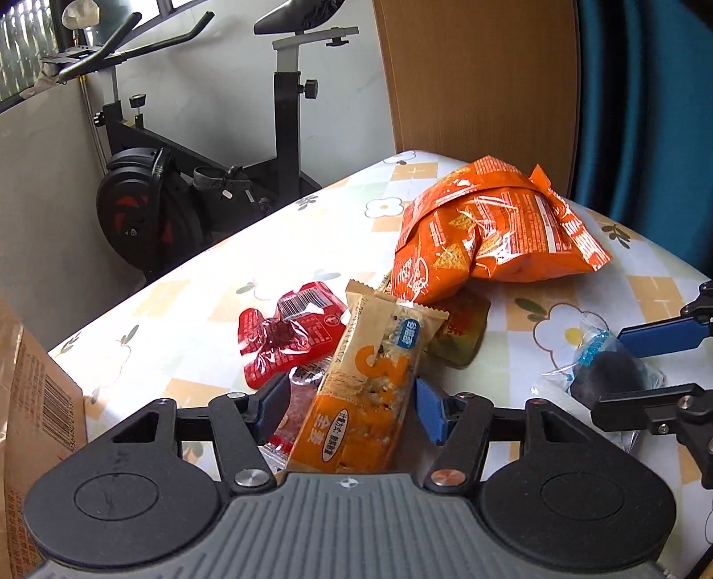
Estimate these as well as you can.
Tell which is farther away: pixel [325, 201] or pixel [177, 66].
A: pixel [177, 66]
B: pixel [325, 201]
A
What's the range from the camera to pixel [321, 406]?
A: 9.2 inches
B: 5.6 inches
B
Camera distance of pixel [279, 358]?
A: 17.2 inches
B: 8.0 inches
B
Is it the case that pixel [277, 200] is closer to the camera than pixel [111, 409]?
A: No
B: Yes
A
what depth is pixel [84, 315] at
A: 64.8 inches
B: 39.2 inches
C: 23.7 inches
B
